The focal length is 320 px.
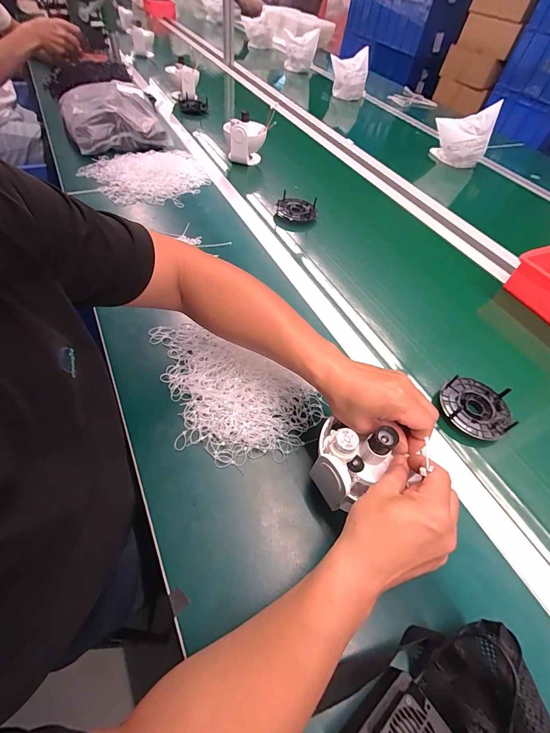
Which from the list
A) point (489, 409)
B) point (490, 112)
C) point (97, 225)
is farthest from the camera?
point (490, 112)

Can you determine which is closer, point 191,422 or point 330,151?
point 191,422

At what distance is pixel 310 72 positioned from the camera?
159.6cm

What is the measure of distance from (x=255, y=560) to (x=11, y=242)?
36.3cm

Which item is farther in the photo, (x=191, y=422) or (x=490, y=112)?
(x=490, y=112)

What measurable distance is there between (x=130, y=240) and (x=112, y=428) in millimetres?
206

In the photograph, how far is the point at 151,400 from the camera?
44.9 cm

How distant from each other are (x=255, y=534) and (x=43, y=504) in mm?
211

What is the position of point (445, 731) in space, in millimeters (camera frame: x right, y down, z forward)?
(136, 291, 257)

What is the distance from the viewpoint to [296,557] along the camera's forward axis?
351 millimetres

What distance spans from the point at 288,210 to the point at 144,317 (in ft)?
1.489

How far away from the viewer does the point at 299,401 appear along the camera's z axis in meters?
0.454

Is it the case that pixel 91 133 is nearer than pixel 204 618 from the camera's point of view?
No

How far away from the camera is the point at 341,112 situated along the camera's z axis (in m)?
1.454

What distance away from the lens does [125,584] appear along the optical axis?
0.419m

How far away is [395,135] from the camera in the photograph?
1342 millimetres

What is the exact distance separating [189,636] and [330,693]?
13.4cm

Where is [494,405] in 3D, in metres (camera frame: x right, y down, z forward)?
(0.325, 0.058, 0.477)

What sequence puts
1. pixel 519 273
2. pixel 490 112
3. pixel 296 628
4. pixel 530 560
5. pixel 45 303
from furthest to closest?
pixel 490 112 → pixel 519 273 → pixel 530 560 → pixel 45 303 → pixel 296 628

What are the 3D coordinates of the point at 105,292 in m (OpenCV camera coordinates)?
(-0.170, -0.074, 0.324)

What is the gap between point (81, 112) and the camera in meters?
0.824

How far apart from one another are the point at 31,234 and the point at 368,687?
47.4cm

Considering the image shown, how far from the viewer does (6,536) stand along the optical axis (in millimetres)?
201
